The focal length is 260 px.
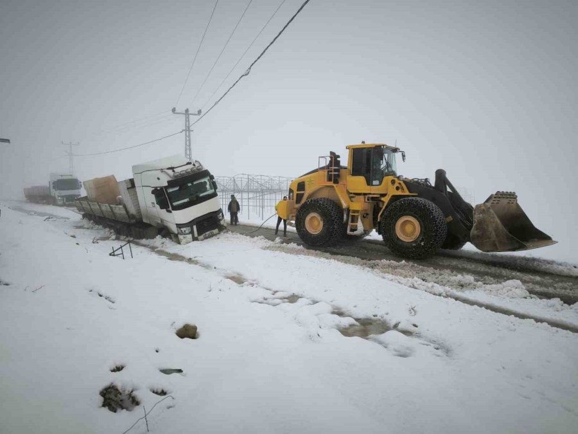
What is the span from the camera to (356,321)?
3.96 meters

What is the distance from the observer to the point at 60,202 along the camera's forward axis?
25875 mm

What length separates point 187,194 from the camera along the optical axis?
33.0ft

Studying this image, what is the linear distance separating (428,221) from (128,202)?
1152 centimetres

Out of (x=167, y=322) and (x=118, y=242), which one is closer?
(x=167, y=322)

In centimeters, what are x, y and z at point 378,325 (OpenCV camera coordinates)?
(130, 157, 385)

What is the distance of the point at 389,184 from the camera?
7414 mm

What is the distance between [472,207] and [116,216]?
1378 cm

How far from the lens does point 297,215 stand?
8734mm

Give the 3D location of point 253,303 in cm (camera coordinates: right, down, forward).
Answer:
(-59, 145, 445)

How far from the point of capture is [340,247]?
8.43 m

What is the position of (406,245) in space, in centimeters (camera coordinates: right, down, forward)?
(300, 72, 671)

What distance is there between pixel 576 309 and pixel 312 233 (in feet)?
19.0

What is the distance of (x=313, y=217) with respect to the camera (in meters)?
8.47

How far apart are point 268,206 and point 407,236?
1932cm

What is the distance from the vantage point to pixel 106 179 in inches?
546

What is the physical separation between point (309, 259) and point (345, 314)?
9.62 feet

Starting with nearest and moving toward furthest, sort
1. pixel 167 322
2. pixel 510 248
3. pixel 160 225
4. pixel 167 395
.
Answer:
pixel 167 395 < pixel 167 322 < pixel 510 248 < pixel 160 225

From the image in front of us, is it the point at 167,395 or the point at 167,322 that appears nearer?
the point at 167,395

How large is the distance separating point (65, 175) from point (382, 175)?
32130 mm

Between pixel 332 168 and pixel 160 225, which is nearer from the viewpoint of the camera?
pixel 332 168

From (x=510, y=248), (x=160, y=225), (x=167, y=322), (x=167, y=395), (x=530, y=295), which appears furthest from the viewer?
(x=160, y=225)

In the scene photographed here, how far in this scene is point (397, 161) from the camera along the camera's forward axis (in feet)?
27.8
